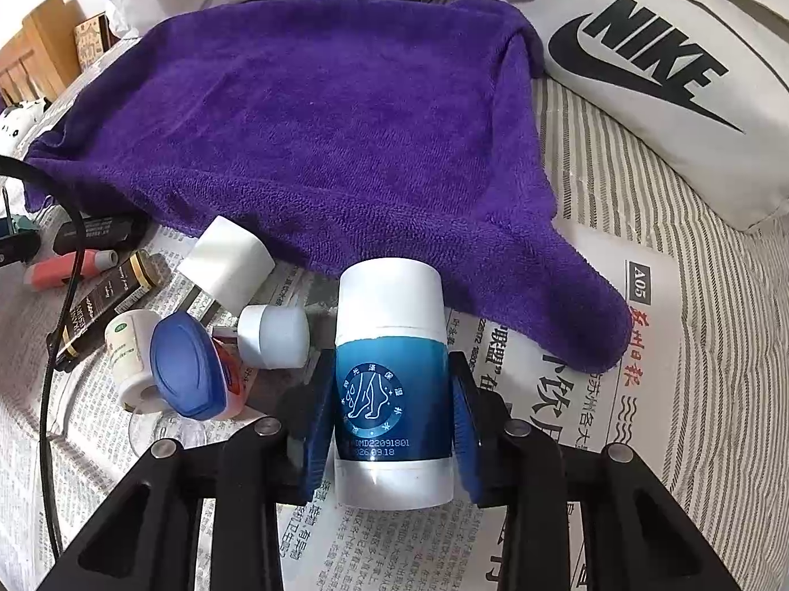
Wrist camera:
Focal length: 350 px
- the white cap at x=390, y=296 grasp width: 32 millimeters.
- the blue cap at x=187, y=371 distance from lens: 90 millimeters.
